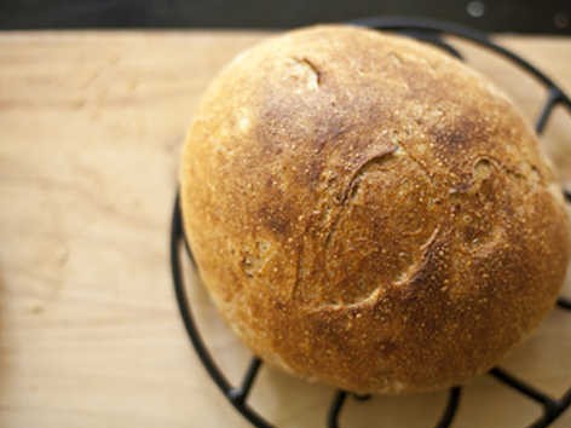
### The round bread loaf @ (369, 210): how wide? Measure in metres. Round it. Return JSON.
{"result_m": 0.19}

